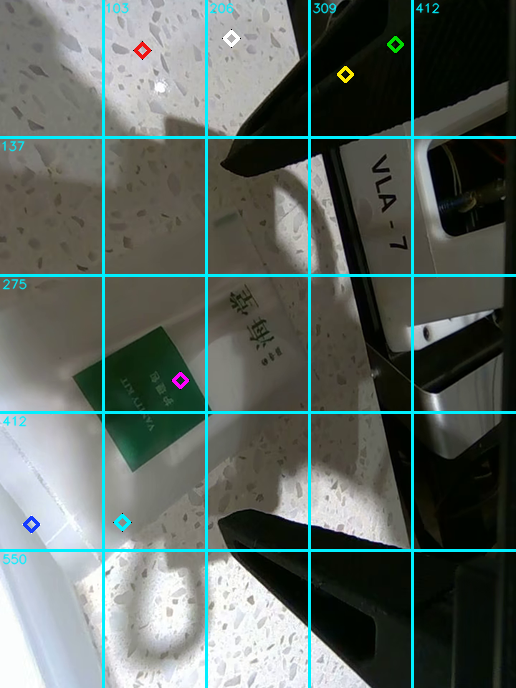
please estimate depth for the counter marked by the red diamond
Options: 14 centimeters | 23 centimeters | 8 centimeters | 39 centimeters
14 centimeters
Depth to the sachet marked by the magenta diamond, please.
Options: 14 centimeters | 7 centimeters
14 centimeters
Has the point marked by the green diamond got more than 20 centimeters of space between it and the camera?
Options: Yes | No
No
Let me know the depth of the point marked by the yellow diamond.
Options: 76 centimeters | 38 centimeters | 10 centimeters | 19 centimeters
10 centimeters
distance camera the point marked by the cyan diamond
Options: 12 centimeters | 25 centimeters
12 centimeters
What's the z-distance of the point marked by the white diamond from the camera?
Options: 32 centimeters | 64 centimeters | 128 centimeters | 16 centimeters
16 centimeters
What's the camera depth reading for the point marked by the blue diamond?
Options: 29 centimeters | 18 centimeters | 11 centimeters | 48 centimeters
11 centimeters
